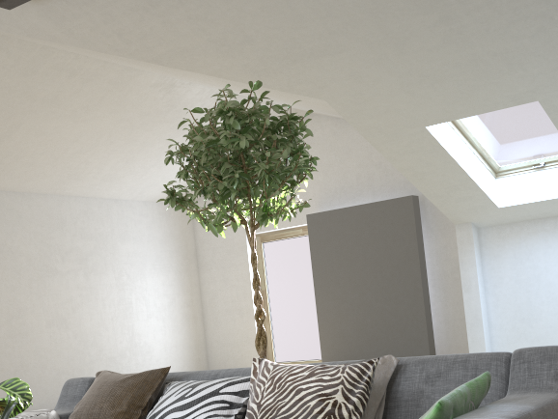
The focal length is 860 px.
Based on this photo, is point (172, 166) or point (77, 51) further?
point (172, 166)

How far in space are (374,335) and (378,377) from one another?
819 cm

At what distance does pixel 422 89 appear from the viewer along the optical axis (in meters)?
7.51

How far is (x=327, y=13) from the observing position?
6723 millimetres

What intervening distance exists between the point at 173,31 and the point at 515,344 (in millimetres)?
5221

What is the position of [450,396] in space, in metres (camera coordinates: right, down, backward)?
(0.51, 0.55, -2.49)

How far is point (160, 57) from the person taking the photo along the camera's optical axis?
24.6 feet

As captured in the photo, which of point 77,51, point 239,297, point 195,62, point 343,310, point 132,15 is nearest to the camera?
point 132,15

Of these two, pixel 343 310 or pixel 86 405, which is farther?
pixel 343 310

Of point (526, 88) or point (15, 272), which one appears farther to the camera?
point (15, 272)

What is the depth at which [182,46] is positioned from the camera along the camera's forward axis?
732 centimetres

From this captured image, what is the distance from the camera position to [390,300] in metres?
11.1

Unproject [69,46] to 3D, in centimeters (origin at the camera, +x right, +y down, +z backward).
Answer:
(-182, -141, -762)

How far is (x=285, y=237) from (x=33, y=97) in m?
4.77

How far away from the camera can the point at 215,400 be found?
339 cm

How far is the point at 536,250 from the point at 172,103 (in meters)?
4.54

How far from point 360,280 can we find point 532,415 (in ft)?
29.1

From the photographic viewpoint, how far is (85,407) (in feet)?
12.4

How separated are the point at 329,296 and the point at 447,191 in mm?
2991

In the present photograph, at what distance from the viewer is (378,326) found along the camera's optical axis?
1117 cm

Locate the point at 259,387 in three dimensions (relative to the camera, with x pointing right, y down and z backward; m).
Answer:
(-0.07, 0.66, -3.14)

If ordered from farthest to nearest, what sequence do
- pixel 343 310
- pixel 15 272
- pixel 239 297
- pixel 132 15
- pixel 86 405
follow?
pixel 239 297
pixel 343 310
pixel 15 272
pixel 132 15
pixel 86 405

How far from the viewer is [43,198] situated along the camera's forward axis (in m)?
11.0
